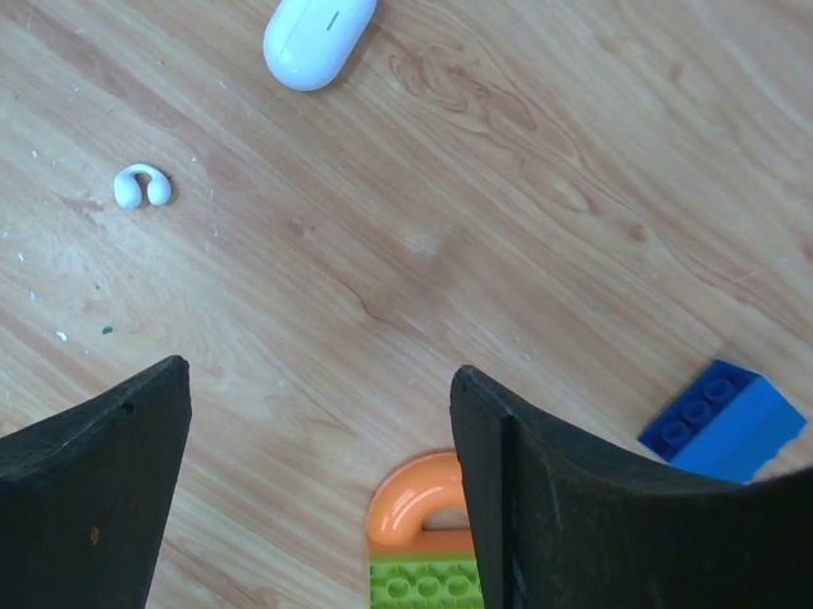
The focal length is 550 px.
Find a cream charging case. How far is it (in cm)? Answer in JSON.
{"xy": [314, 28], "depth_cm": 25.4}
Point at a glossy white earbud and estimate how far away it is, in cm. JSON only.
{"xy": [126, 186], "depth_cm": 27.5}
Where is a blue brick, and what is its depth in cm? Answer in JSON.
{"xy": [729, 421], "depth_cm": 27.8}
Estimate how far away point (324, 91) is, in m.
0.281
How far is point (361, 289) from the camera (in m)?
0.297
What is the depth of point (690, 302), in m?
0.301
